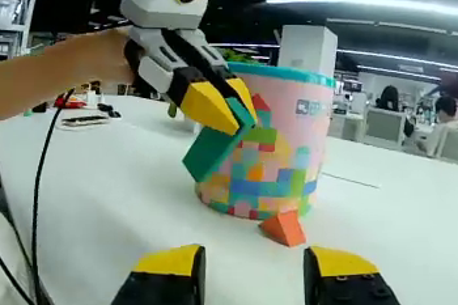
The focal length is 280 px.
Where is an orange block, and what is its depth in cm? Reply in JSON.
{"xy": [281, 227], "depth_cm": 30.5}
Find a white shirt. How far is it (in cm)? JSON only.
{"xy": [433, 142], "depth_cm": 204.3}
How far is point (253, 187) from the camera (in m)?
0.350
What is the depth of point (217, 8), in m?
5.111
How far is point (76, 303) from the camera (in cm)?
14.8
